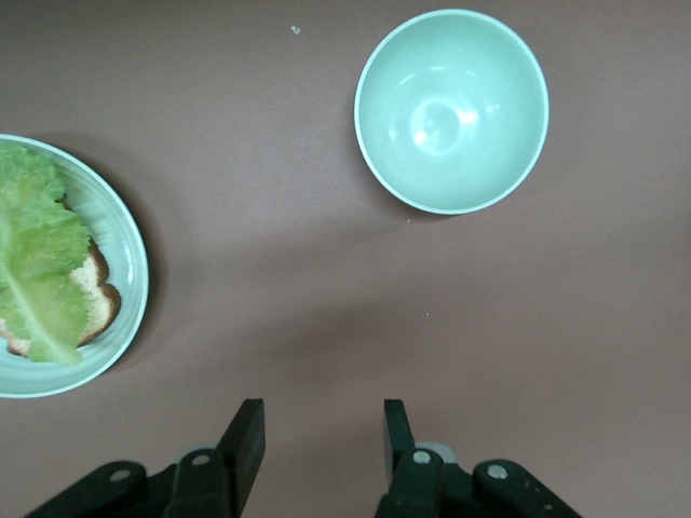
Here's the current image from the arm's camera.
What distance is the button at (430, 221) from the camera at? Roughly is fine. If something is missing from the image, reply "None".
None
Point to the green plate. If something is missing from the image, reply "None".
(113, 243)
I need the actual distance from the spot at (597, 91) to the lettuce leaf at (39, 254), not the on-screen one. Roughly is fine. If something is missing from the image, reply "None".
About 454 mm, straight-line.
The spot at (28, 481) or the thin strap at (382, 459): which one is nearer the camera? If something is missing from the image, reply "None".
None
